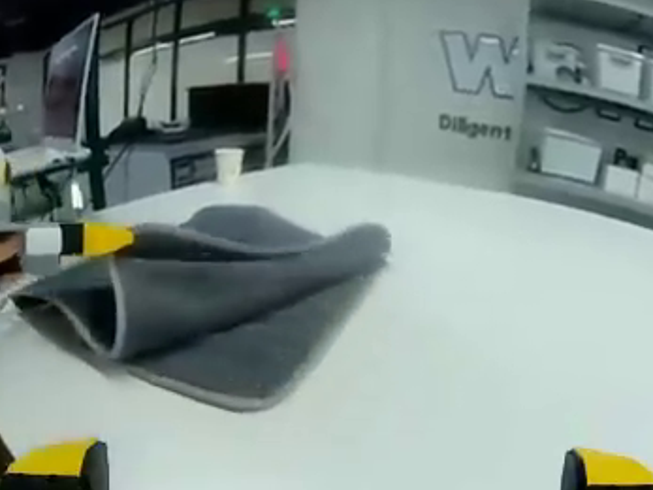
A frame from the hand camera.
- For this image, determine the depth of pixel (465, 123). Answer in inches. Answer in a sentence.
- The estimated depth of pixel (465, 123) from the camera is 103.0 inches.
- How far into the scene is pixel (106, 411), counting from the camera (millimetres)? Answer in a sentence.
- From the lens, pixel (106, 411) is about 227 millimetres away.
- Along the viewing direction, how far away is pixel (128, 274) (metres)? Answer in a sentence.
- The range from the camera to pixel (128, 274) is 0.289 metres.
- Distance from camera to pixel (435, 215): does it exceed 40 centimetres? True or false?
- True
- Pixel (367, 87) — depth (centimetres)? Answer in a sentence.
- In camera coordinates, pixel (367, 87) has a depth of 274.4 centimetres.
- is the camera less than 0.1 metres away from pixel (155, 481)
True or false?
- False
